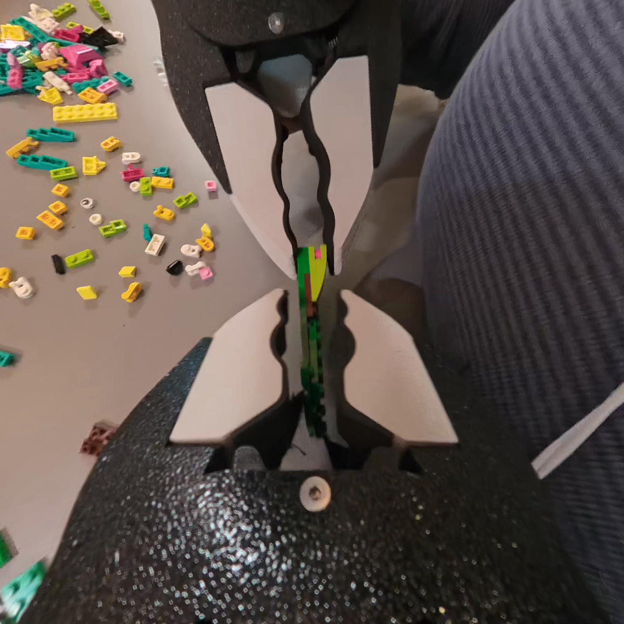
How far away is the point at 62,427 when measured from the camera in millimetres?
156

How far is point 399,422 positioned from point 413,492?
1.8 cm

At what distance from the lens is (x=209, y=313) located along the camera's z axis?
0.620 ft

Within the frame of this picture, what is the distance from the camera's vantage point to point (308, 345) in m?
0.128

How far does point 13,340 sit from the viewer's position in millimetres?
168

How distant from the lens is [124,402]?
164mm

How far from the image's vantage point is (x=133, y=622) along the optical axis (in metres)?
0.036

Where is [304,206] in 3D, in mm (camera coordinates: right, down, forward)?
(-6, -92, 229)

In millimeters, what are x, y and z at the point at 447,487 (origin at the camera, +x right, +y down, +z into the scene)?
(28, 36, 54)

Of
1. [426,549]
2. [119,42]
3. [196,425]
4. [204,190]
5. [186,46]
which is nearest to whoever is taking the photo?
[426,549]

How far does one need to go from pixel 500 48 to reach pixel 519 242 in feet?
0.278

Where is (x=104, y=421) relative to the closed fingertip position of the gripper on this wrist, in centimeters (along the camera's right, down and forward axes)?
(-12.7, 7.6, 1.6)

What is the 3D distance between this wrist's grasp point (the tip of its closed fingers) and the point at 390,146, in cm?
21.6

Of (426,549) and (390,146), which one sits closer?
(426,549)

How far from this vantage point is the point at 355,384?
77 mm

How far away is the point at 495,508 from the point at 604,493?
7.1 centimetres

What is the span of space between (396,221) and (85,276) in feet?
0.814

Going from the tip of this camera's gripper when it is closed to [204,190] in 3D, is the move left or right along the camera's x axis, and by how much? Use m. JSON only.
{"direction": "left", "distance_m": 0.091}

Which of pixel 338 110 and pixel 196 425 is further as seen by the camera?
pixel 338 110

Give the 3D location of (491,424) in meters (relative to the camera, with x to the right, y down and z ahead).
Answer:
(0.046, 0.028, 0.066)

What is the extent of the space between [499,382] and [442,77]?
0.261 m

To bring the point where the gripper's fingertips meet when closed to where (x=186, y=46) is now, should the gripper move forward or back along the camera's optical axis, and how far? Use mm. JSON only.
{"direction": "back", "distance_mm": 42}

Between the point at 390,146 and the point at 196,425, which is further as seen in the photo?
the point at 390,146

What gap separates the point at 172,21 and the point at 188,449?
14.8 cm

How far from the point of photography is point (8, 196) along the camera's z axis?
19.9 centimetres

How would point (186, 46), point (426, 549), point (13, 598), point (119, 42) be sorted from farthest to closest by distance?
point (119, 42) → point (13, 598) → point (186, 46) → point (426, 549)

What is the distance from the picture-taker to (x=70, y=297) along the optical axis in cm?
18.1
